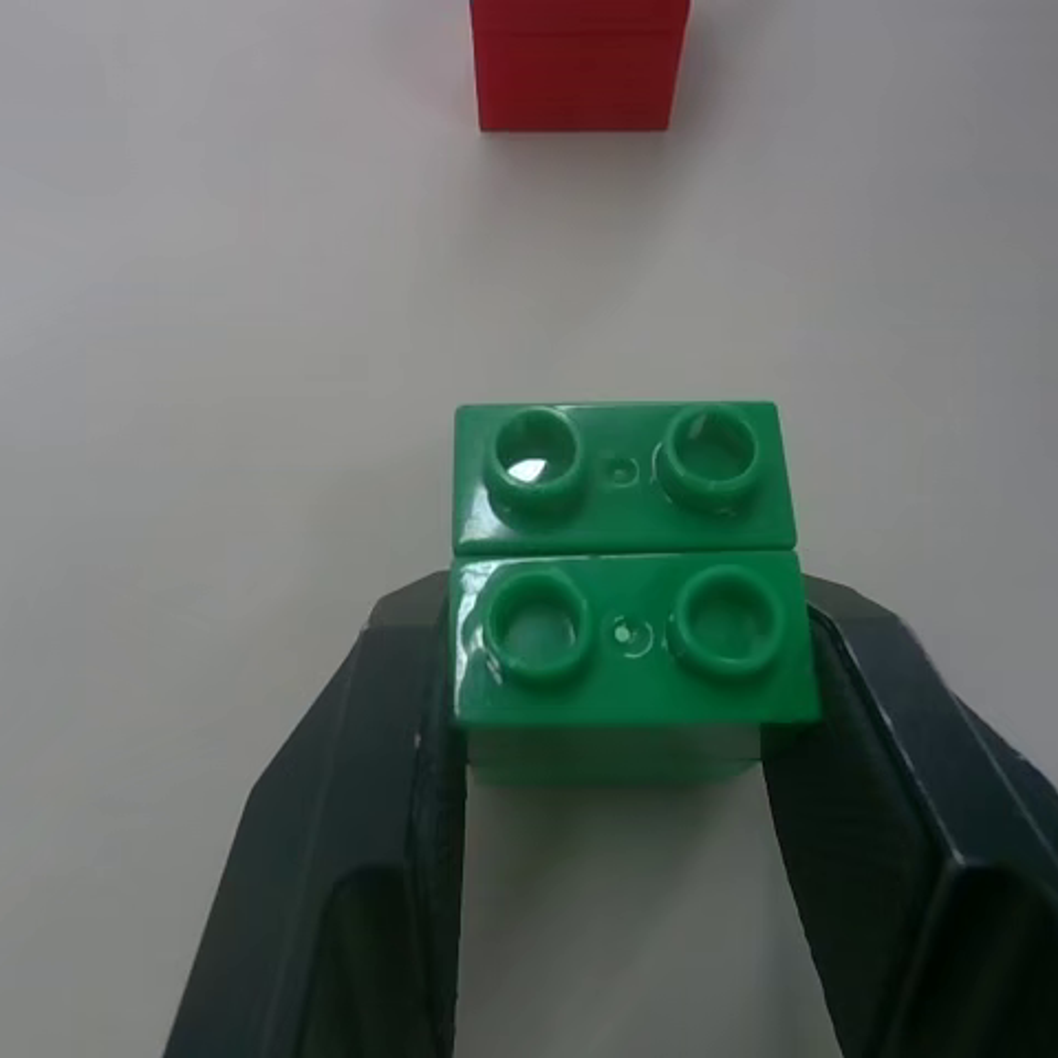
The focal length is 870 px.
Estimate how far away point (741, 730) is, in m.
0.078
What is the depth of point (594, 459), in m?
0.085
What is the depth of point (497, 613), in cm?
7.8
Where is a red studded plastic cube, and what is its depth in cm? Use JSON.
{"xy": [580, 62], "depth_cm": 13.5}
